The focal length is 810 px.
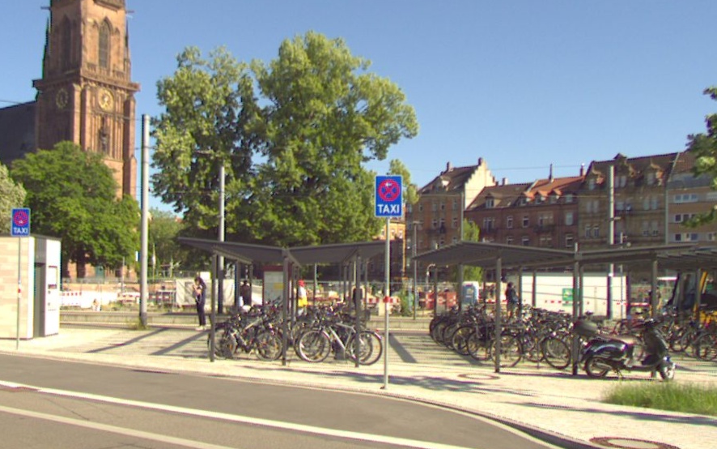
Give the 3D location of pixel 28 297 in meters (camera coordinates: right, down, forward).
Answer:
(-8.98, 1.92, 20.93)

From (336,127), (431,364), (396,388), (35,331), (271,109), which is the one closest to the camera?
(396,388)

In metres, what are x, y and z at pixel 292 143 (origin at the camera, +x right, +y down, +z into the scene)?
(-5.38, -6.20, 64.29)

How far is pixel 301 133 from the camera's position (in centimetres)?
6039

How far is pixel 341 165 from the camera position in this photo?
59.4 meters

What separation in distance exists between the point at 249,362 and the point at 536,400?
22.2ft

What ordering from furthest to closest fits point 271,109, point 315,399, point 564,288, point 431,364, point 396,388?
1. point 271,109
2. point 564,288
3. point 431,364
4. point 396,388
5. point 315,399

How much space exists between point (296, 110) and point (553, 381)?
4685 cm

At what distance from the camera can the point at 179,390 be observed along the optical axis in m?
11.8

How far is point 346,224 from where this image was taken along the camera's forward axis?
58.7 meters

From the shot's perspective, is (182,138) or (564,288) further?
(182,138)

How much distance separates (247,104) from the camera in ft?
214

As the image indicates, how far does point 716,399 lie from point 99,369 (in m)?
10.1

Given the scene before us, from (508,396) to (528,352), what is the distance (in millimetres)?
5045

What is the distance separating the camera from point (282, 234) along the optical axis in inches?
2357

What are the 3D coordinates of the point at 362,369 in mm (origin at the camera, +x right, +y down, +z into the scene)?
(49, 2860, 16567)

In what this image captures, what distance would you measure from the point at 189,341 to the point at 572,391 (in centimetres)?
1172

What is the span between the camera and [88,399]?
10746 millimetres

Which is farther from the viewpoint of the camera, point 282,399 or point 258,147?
point 258,147

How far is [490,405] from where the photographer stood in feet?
36.4

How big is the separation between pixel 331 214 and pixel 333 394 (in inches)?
1857

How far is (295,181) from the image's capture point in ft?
188

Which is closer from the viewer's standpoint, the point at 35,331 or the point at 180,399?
the point at 180,399
